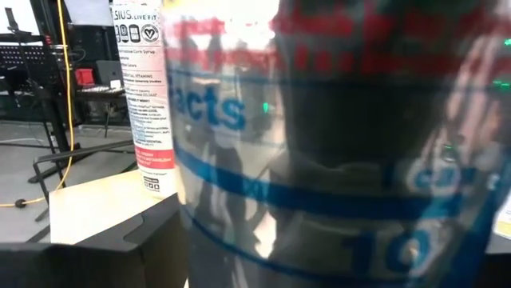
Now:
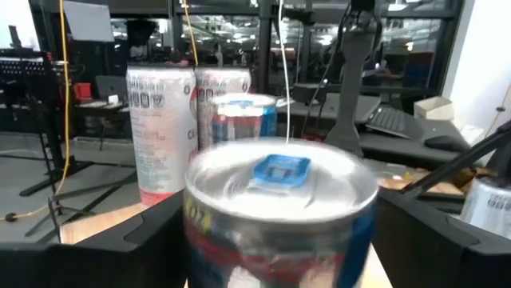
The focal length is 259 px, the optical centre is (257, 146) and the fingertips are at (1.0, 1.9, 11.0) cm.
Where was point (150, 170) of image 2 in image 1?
[145, 121]
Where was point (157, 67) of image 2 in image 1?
out of view
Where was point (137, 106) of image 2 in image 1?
[126, 41]
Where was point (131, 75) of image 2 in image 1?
[117, 4]
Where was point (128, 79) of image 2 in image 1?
[113, 9]
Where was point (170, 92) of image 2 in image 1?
[163, 20]
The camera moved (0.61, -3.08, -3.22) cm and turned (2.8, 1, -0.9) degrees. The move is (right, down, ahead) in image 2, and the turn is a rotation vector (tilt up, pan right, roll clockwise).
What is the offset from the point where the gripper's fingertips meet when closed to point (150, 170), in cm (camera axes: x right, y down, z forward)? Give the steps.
Match in image 1: (145, 121)
Lens distortion: small
With the camera's turn undone = (145, 121) rotated by (-2.8, -1, 0.9) degrees = (140, 132)
Parallax in y = 132 - 170 = -38 px
Pixels from centre = 132 - 146 = -14 px
Depth = (focal length * move down - pixels from centre * move ahead) / parallax = (259 * (-3.08) - (-14) * (-3.22)) / (-38) = (-797.72 - 45.08) / (-38) = -842.8 / (-38) = 22.2 cm
Right of the camera = (x - centre x) * depth / focal length = (150 - 257) * 22.2 / 259 = -9.2 cm
Down from the camera = (y - centre y) * depth / focal length = (170 - 146) * 22.2 / 259 = 2.1 cm
Offset = (right, down, depth) - fingertips = (-9.2, 2.1, 22.2) - (1.0, 1.9, 11.0) = (-10.2, 0.2, 11.2) cm
Between the fingers? no
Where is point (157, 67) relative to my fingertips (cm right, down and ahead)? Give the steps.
Match in image 1: out of view, so can't triangulate
Depth by eye: about 20.0 cm
Right of the camera = (x - centre x) * depth / focal length = (157 - 257) * 20.0 / 259 = -7.7 cm
Down from the camera = (y - centre y) * depth / focal length = (67 - 146) * 20.0 / 259 = -6.1 cm
Offset = (right, down, depth) - fingertips = (-7.7, -6.1, 20.0) - (1.0, 1.9, 11.0) = (-8.7, -8.0, 9.0) cm
Between the fingers? no
